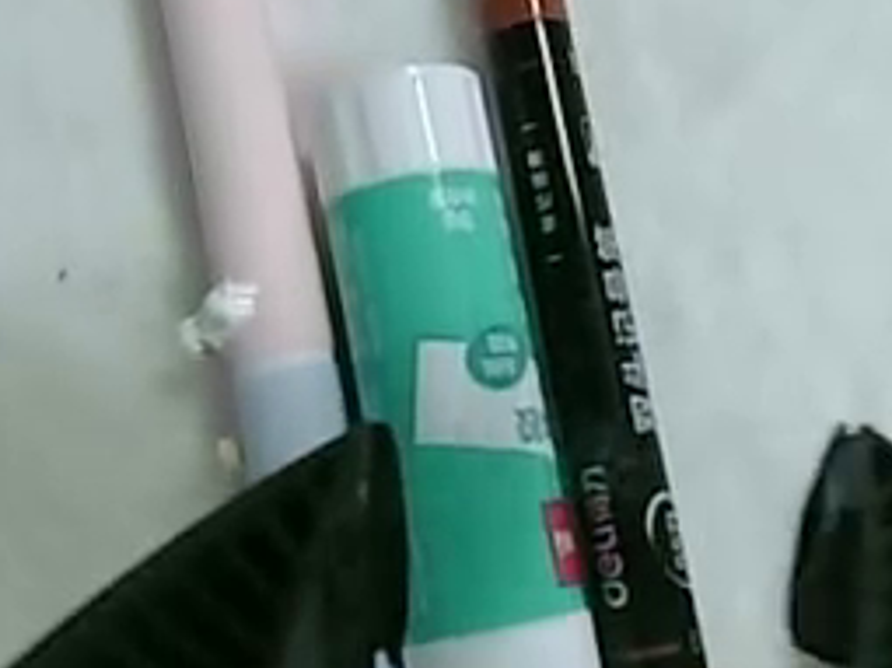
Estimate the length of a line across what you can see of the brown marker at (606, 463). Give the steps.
Actual size ≈ 1.1 cm
Edge pixels: (564, 473), (663, 452)
Apparent size = √((663 − 564)² + (473 − 452)²) = 101 px
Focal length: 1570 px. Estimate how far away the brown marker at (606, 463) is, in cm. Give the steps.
Distance = focal length × actual size / apparent size = 1570 × 1.1 / 101 = 17.1 cm
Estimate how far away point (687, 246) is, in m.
0.19
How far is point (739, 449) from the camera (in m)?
0.18
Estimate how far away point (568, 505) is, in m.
0.17
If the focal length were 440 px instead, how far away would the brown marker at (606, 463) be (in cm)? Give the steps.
Distance = focal length × actual size / apparent size = 440 × 1.1 / 101 = 4.8 cm
